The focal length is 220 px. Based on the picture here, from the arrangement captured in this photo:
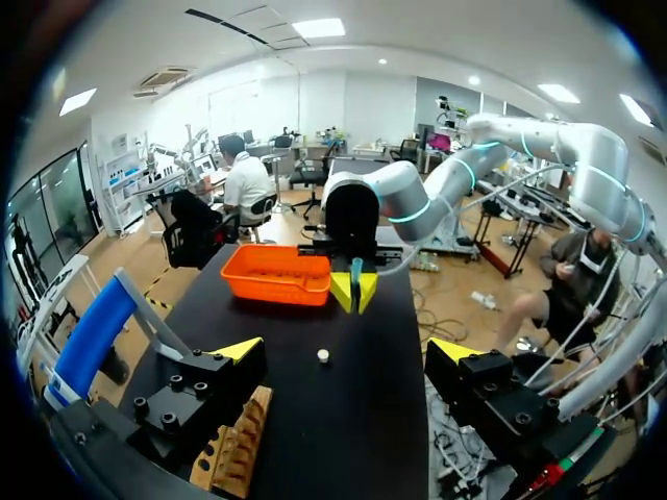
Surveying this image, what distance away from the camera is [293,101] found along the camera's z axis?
3.988 meters

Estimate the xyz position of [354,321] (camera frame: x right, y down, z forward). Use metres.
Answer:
(0.025, 0.148, 0.529)

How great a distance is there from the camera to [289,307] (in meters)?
0.554

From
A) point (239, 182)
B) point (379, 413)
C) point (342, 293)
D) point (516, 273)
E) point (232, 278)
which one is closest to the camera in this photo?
point (342, 293)

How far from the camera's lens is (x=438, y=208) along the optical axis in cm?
41.9

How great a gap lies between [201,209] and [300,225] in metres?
1.535

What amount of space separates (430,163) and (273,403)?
500.6 centimetres

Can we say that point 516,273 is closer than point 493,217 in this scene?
Yes

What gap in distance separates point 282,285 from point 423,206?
36.1 centimetres

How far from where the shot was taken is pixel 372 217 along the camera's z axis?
28.0cm

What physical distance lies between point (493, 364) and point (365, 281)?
16.8 cm

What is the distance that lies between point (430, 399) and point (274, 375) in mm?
899

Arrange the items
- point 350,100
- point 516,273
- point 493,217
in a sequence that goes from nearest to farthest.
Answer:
point 516,273 → point 493,217 → point 350,100

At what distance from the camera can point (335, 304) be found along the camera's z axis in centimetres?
57.2

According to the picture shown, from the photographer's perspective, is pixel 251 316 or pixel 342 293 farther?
pixel 251 316

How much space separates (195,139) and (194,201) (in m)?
2.406

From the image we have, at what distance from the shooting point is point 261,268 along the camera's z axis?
25.61 inches

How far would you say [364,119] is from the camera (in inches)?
163.65

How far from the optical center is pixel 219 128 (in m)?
4.323

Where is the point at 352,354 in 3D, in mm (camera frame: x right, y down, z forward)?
(18, 204, 453)

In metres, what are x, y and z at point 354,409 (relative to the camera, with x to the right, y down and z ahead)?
(0.019, 0.279, 0.348)

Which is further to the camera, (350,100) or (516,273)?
(350,100)

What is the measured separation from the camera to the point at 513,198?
5.686 feet
